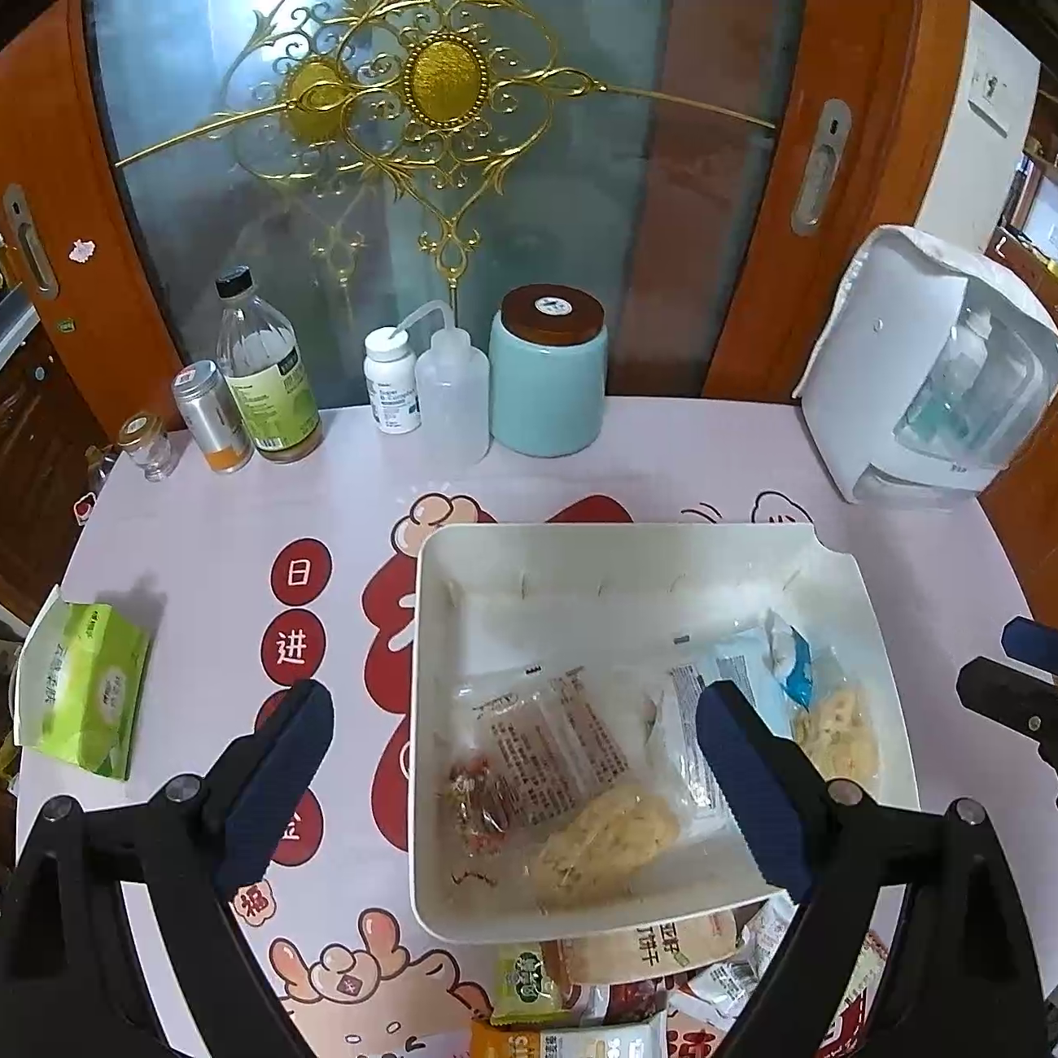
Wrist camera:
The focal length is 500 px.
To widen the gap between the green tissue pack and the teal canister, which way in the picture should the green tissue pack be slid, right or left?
left
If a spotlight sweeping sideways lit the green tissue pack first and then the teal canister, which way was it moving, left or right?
right
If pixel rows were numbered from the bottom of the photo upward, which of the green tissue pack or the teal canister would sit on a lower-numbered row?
the green tissue pack
